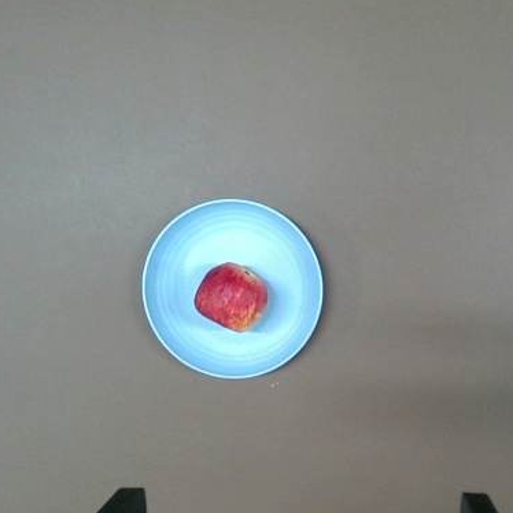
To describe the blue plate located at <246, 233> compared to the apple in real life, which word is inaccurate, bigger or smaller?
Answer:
smaller
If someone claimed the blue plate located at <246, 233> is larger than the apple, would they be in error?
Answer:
no
